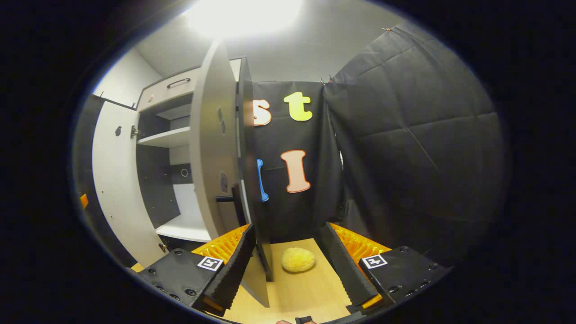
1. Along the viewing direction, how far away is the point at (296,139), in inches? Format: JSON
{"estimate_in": 38}
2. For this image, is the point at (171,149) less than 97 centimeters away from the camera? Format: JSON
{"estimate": true}
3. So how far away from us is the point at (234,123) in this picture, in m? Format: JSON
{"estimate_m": 0.35}
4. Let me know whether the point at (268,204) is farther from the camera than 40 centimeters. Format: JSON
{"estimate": true}
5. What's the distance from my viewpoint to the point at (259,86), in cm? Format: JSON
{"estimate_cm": 96}
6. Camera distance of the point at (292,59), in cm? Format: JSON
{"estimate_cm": 103}
